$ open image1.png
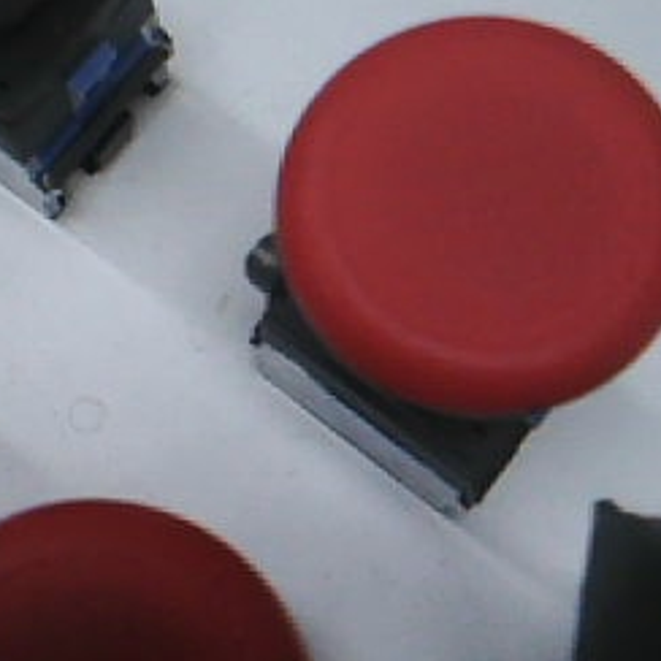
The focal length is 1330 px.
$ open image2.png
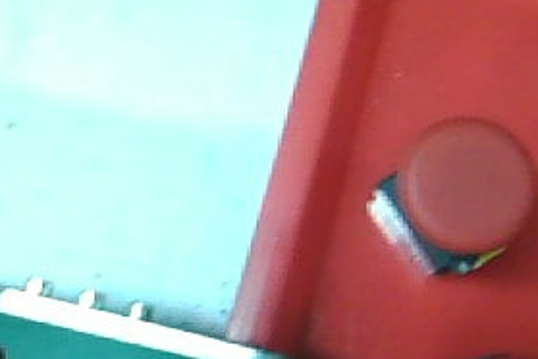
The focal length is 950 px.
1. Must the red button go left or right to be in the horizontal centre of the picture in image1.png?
left
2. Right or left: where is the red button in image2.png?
right
